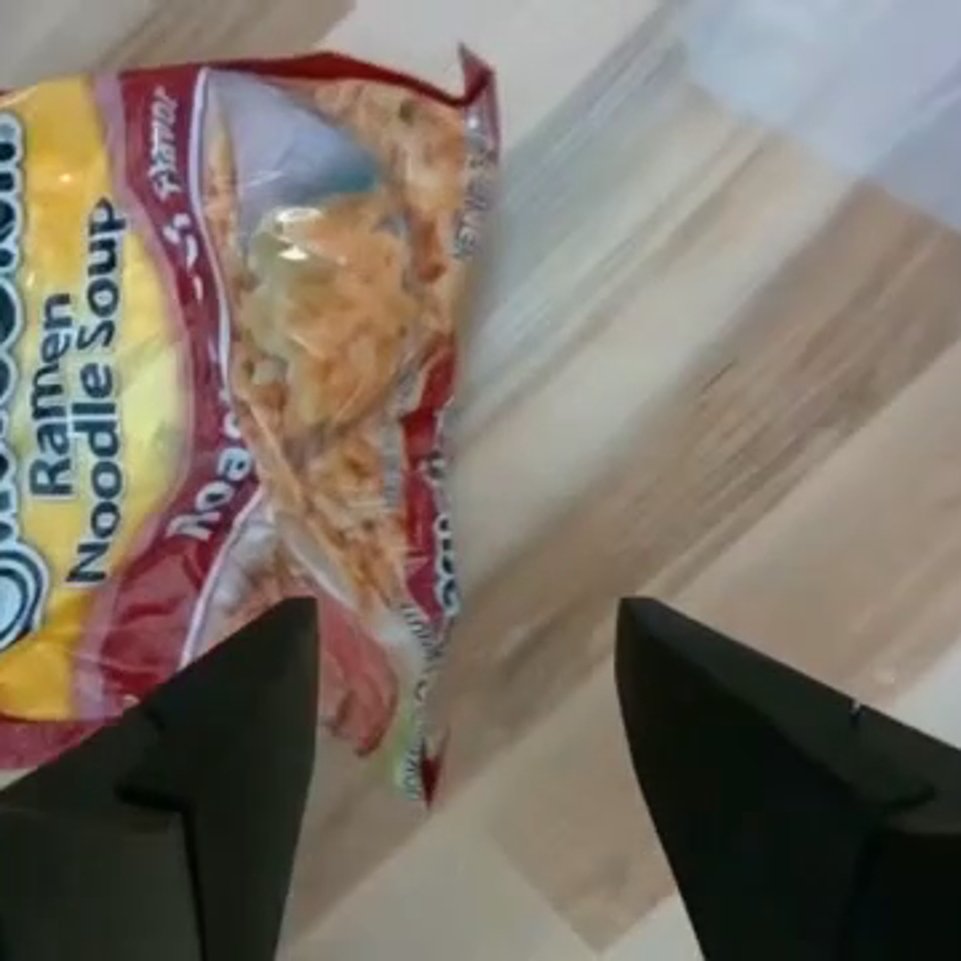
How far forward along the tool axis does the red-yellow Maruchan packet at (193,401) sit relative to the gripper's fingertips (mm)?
51 millimeters.
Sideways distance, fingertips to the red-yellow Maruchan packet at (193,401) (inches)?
Left 1.7 inches.
